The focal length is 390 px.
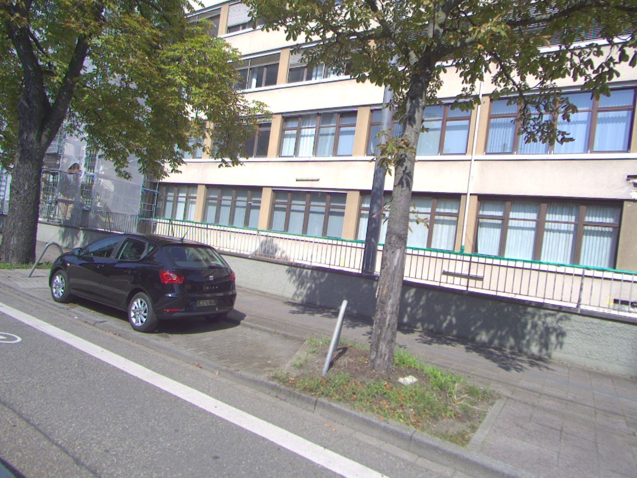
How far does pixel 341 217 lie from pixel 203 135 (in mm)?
11360

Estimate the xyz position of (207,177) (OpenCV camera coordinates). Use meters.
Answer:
(-7.30, -3.92, 26.39)

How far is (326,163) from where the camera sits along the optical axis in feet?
69.4

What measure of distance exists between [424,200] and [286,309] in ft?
37.9

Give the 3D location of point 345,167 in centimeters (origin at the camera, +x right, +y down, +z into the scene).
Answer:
(141, -353, 2044)

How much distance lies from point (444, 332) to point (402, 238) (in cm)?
425

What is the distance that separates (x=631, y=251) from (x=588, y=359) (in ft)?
31.2

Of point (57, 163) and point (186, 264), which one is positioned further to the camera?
point (57, 163)

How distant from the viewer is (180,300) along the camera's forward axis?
6.00 metres

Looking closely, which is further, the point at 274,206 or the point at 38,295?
the point at 274,206

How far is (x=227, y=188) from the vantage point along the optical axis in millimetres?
25589

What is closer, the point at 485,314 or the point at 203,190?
the point at 485,314

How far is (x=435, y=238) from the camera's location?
59.1 feet

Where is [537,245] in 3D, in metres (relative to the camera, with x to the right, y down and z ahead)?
(8.79, 0.26, 15.34)

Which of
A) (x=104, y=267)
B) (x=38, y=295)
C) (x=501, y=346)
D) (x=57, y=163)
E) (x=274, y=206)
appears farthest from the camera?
(x=57, y=163)

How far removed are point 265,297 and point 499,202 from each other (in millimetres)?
11447

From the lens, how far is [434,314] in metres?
8.23

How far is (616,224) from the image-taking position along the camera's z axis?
1397 cm

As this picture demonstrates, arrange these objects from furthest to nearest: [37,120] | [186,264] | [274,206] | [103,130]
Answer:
1. [274,206]
2. [103,130]
3. [37,120]
4. [186,264]

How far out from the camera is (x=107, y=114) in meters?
10.6

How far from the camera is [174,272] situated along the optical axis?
20.0 ft

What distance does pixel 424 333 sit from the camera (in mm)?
8051

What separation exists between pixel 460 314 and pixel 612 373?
105 inches
